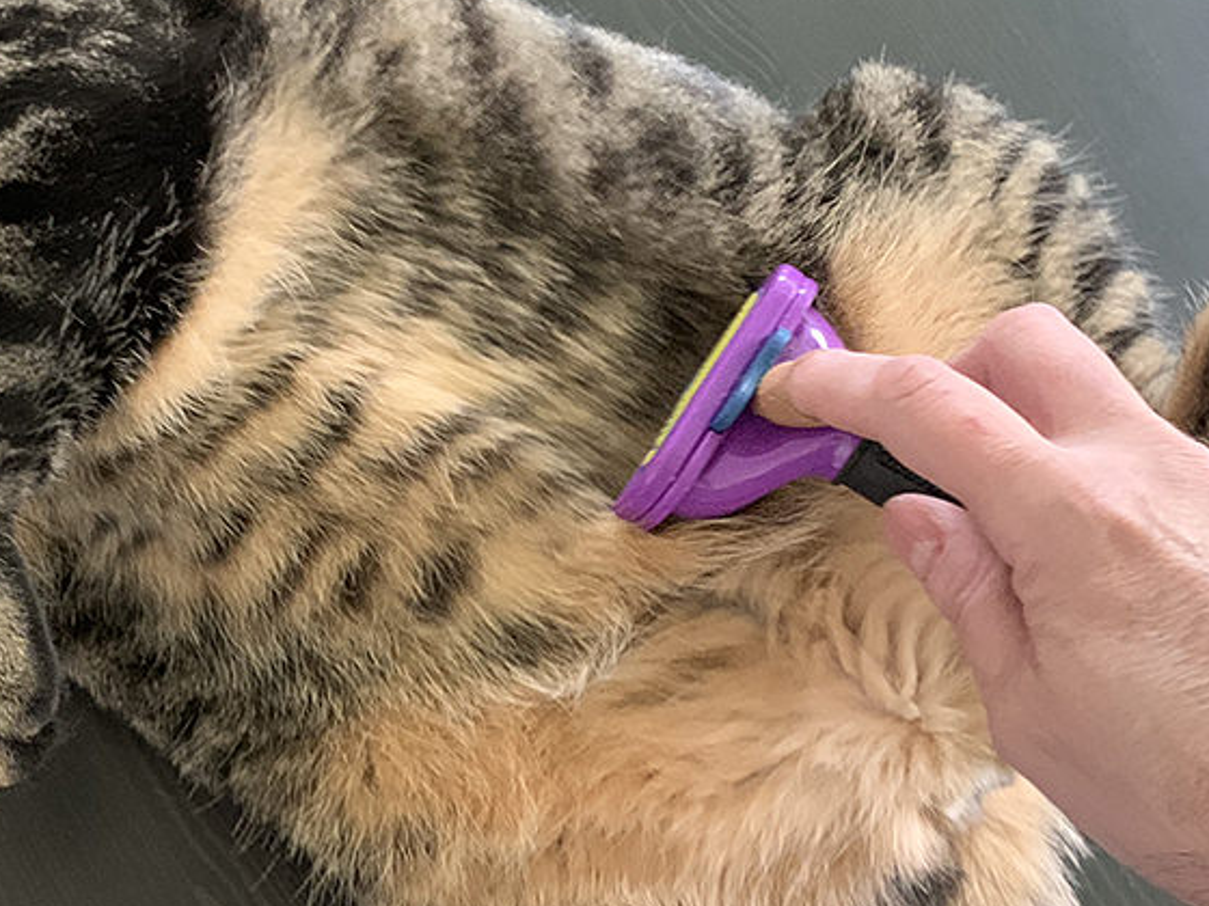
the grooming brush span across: 7.3 cm
